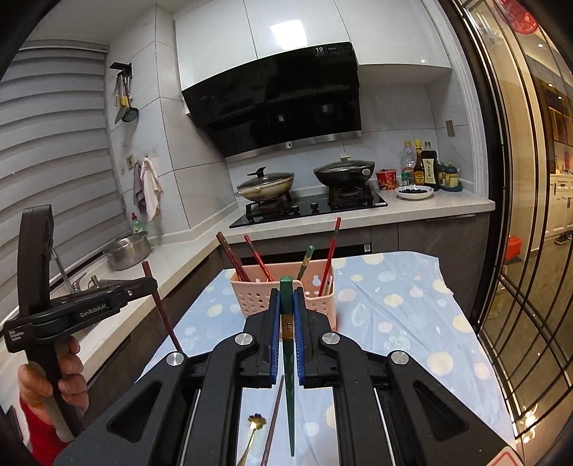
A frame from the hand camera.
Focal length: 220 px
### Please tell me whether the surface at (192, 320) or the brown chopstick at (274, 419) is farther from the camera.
My answer is the surface at (192, 320).

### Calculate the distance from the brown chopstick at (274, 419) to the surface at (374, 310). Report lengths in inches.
roughly 12.0 in

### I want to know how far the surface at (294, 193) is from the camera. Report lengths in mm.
About 1435 mm.

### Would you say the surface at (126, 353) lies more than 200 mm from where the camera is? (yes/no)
Yes

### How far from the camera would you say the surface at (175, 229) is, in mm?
Roughly 1039 mm from the viewpoint.

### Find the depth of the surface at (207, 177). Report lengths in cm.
Approximately 120.8 cm.

